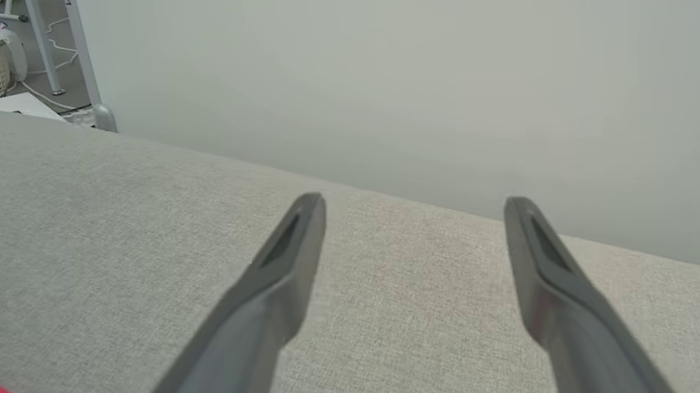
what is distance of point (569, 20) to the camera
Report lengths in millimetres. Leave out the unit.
451
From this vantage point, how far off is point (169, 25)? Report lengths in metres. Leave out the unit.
0.670
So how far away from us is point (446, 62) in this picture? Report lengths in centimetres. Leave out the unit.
53.1
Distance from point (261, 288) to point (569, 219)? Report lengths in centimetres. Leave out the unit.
58.4
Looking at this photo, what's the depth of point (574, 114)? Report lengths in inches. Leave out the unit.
19.8
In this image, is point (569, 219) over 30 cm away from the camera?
Yes
